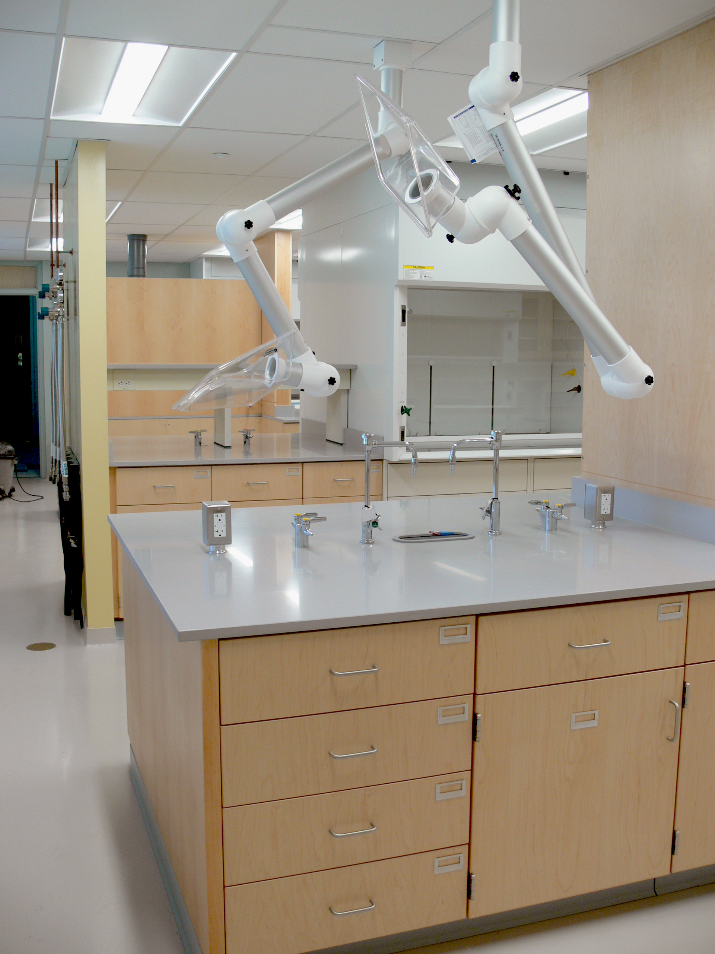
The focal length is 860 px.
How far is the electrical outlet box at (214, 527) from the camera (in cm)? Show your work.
Edges: (216, 501), (217, 553)
True size ~ 15.9 cm
Size in pixels = sqrt((217 - 216)**2 + (553 - 501)**2) = 52 px
Distance = focal length * true size / size in pixels = 860 * 15.9 / 52 = 263.0 cm
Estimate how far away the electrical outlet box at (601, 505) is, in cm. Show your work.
Edges: (600, 484), (597, 528)
True size ~ 15.7 cm
Size in pixels = sqrt((600 - 597)**2 + (528 - 484)**2) = 44 px
Distance = focal length * true size / size in pixels = 860 * 15.7 / 44 = 306.9 cm
